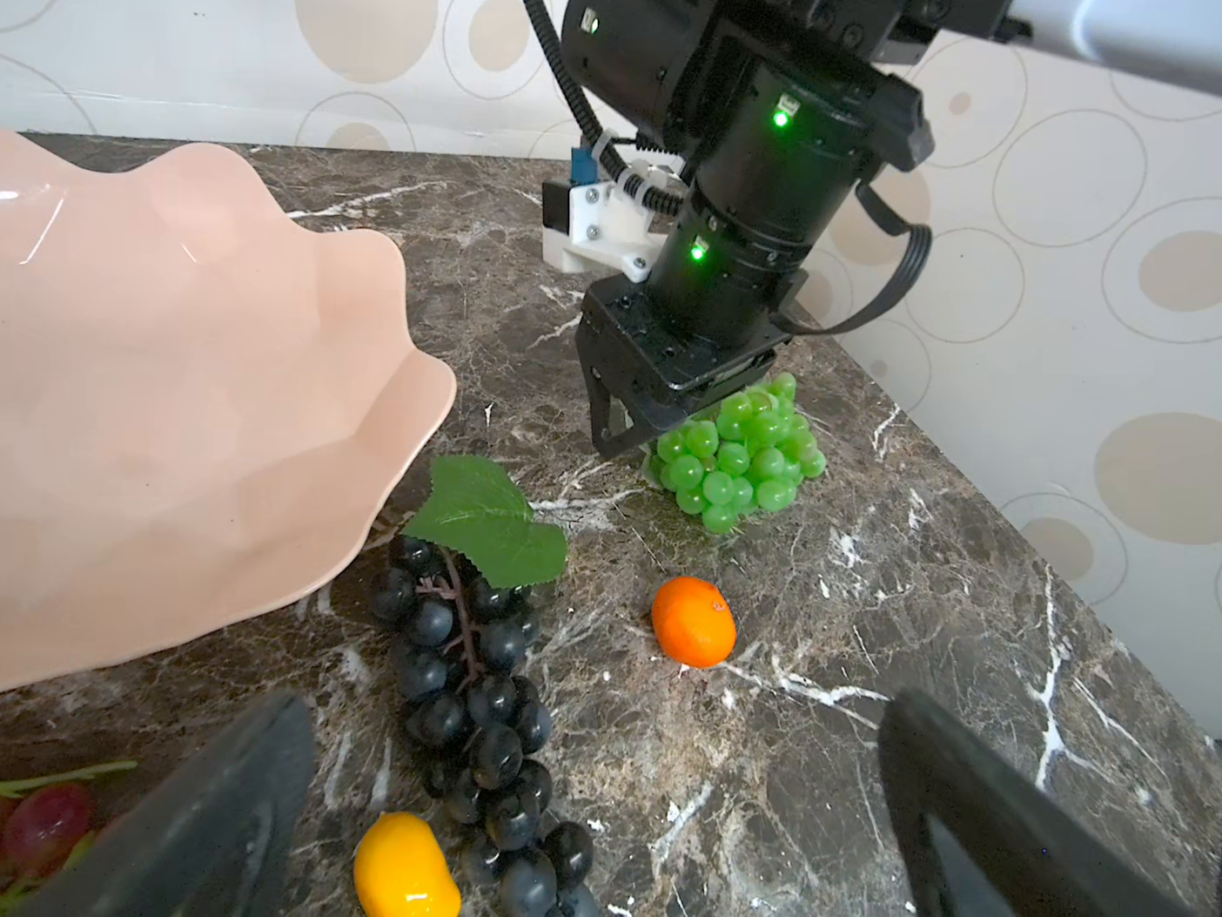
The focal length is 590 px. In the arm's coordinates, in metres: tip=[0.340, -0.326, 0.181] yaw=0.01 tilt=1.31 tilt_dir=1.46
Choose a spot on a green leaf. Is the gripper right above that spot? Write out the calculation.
Green leaf: pixel (473, 515)
Spot straight below the gripper: (399, 898)
Gap right in the image ~ 0.001 m
Gap up in the image ~ 0.123 m
Image right, in the arm's axes = (cos(yaw), sin(yaw)) = (cos(0.01), sin(0.01)) = (1.000, 0.010)
Image up, in the arm's axes = (-sin(yaw), cos(yaw)) = (-0.010, 1.000)
Move = gap right * image right + gap up * image up = 0.001 * (1.000, 0.010) + 0.123 * (-0.010, 1.000) = (0.000, 0.123) m
Goal = tip + move = (0.340, -0.326) + (0.000, 0.123) = (0.340, -0.203) m
Length of the move = sqrt(0.000**2 + 0.123**2) = 0.123 m
Lined up (within 0.02 m)? 0.123 >= 0.02, so no
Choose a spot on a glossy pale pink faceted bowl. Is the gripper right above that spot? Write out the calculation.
Glossy pale pink faceted bowl: pixel (108, 400)
Spot straight below the gripper: (399, 898)
Gap right in the image ~ -0.163 m
Gap up in the image ~ 0.158 m
Image right, in the arm's axes = (cos(yaw), sin(yaw)) = (cos(0.01), sin(0.01)) = (1.000, 0.010)
Image up, in the arm's axes = (-sin(yaw), cos(yaw)) = (-0.010, 1.000)
Move = gap right * image right + gap up * image up = -0.163 * (1.000, 0.010) + 0.158 * (-0.010, 1.000) = (-0.165, 0.156) m
Goal = tip + move = (0.340, -0.326) + (-0.165, 0.156) = (0.175, -0.170) m
Length of the move = sqrt((-0.165)**2 + 0.156**2) = 0.227 m
Lined up (within 0.02 m)? 0.227 >= 0.02, so no
